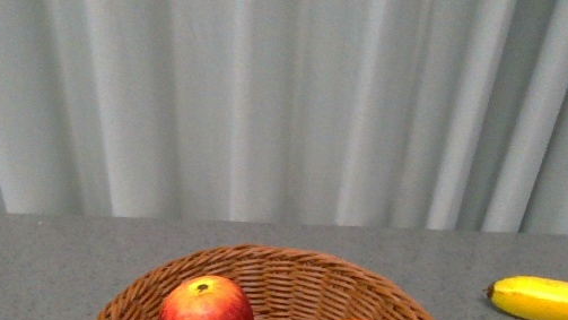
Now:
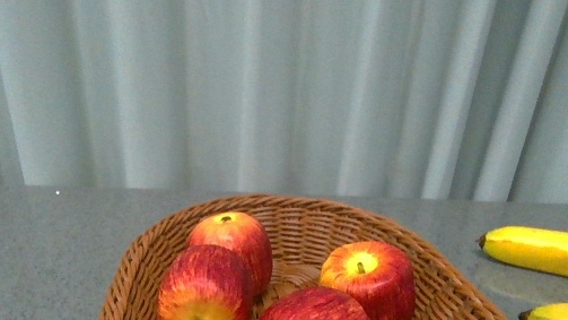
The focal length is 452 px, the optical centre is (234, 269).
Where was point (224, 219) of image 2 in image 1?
[200, 288]
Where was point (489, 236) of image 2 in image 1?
[498, 287]
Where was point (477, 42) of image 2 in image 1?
[489, 64]
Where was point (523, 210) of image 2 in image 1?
[536, 244]
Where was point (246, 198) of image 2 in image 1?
[231, 250]
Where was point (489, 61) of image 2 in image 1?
[502, 82]
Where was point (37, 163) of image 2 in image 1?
[19, 190]
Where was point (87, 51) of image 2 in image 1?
[68, 72]
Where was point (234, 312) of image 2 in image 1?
out of view
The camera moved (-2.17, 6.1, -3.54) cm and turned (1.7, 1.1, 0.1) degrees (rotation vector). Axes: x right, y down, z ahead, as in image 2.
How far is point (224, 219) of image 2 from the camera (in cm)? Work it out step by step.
Match in image 1: (200, 288)
Lens distortion: small
With the camera's turn undone = (200, 288) rotated by (-1.7, -1.1, -0.1) degrees = (191, 302)
Parallax in y = 302 - 219 = 83 px
Pixels from centre = 302 - 269 = 33 px
Depth = (focal length × move down - pixels from centre × move ahead) / parallax = (452 × 6.1 - 33 × (-3.54)) / 83 = (2757.2 - (-116.82)) / 83 = 2874.02 / 83 = 34.6 cm
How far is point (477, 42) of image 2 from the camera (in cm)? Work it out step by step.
Match in image 1: (489, 64)
Lens distortion: small
With the camera's turn undone = (489, 64) rotated by (-1.7, -1.1, -0.1) degrees = (474, 82)
Parallax in y = 82 - 42 = 40 px
Pixels from centre = 82 - 269 = -187 px
Depth = (focal length × move down - pixels from centre × move ahead) / parallax = (452 × 6.1 - (-187) × (-3.54)) / 40 = (2757.2 - 661.98) / 40 = 2095.22 / 40 = 52.4 cm
